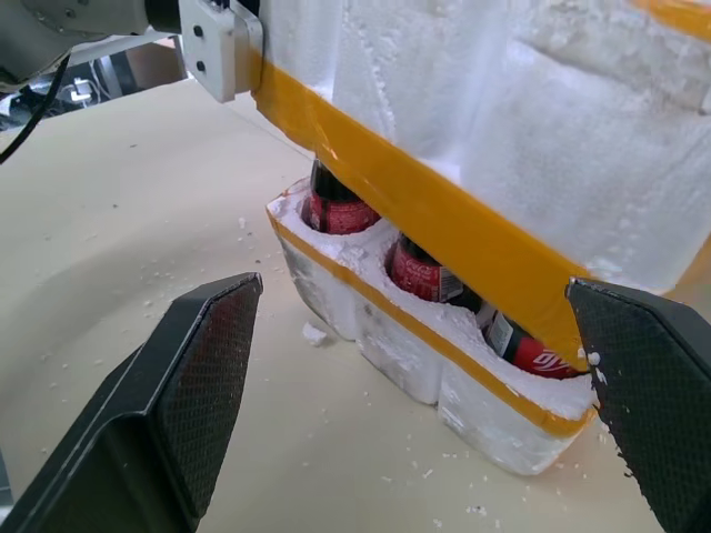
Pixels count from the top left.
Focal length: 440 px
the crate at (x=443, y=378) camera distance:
10.2 inches
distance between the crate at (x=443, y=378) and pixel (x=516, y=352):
2.1 inches
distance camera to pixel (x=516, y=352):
8.7 inches
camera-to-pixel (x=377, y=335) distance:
11.6 inches
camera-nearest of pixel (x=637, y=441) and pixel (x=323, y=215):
pixel (x=637, y=441)
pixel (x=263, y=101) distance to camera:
9.7 inches
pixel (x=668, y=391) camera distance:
2.7 inches
